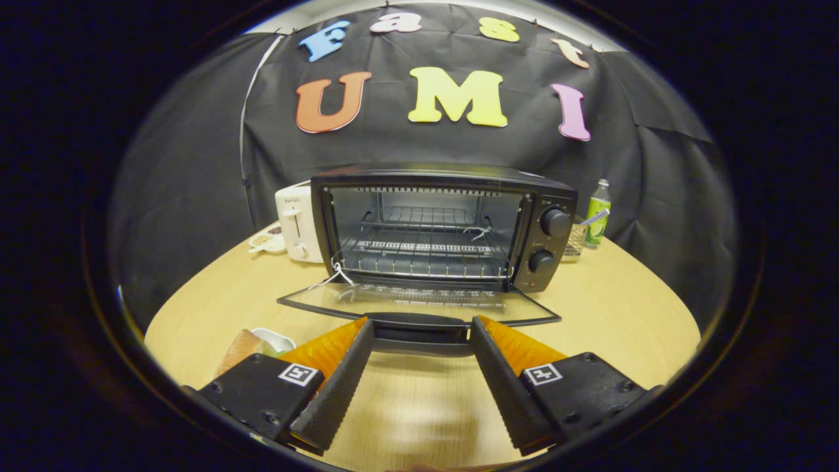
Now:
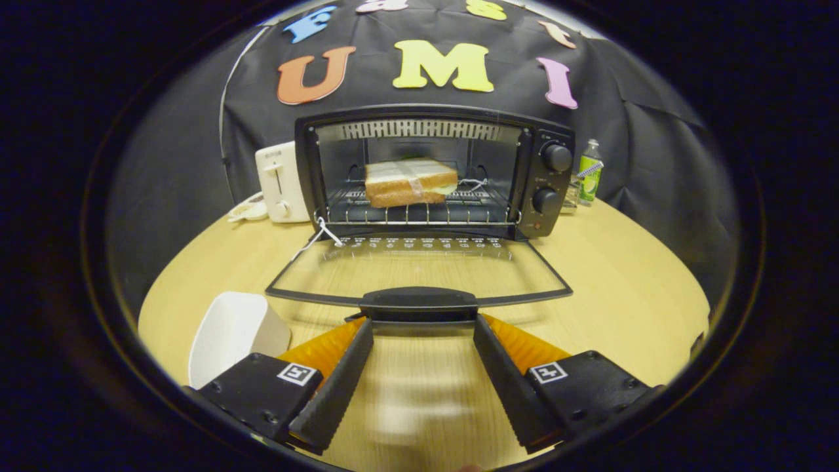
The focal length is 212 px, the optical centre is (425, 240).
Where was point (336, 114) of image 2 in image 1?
[349, 178]
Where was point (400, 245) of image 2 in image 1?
[404, 293]
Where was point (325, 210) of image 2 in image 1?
[340, 257]
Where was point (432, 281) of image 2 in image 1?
hidden
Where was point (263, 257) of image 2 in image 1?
[283, 294]
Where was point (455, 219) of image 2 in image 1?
[454, 273]
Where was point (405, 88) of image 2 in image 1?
[420, 122]
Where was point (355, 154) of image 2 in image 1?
[370, 201]
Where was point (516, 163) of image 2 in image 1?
[515, 228]
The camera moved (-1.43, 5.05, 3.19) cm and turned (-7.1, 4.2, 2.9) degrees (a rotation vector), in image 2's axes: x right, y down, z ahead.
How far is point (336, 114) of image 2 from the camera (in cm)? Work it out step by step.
In image 1: (349, 178)
Lens distortion: too large to triangulate
Depth by eye: about 16.6 cm
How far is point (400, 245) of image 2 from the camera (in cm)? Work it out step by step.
In image 1: (404, 293)
Lens distortion: too large to triangulate
Depth by eye: about 28.0 cm
